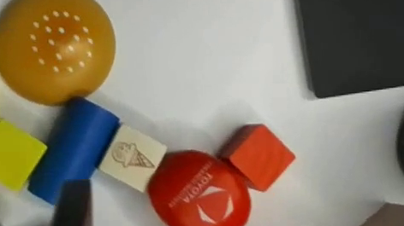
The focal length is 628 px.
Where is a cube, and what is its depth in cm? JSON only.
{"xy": [132, 158], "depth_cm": 36.3}
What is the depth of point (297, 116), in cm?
40.9
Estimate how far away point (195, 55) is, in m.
0.397
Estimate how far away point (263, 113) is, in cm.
40.5
